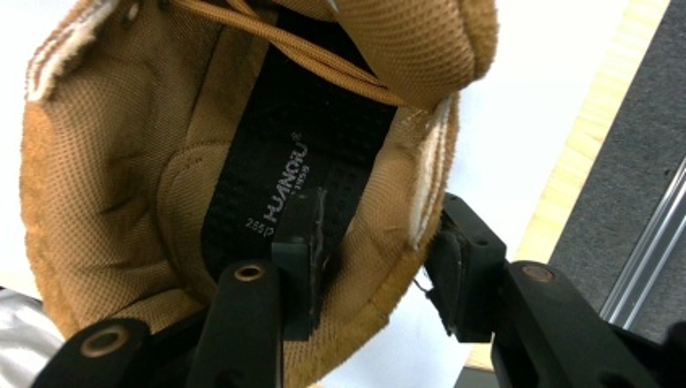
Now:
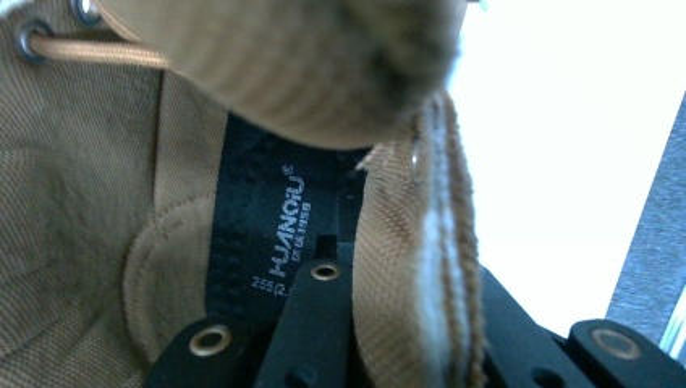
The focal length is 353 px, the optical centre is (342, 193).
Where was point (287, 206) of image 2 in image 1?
[289, 165]
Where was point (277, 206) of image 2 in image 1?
[281, 164]
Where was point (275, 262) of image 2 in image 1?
[270, 209]
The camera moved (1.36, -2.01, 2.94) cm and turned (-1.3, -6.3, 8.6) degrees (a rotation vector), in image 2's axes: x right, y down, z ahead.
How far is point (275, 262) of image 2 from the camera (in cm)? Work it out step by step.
In image 1: (270, 209)
Lens distortion: small
Corrected for the turn = (270, 209) rotated by (1.3, 6.3, -8.6) degrees = (312, 208)
Parallax in y = 208 - 262 = -54 px
Pixels from centre = 208 - 193 = 15 px
Depth = (focal length * move down - pixels from centre * move ahead) / parallax = (353 * (-2.01) - 15 * 2.94) / (-54) = (-709.53 - 44.1) / (-54) = -753.63 / (-54) = 14.0 cm
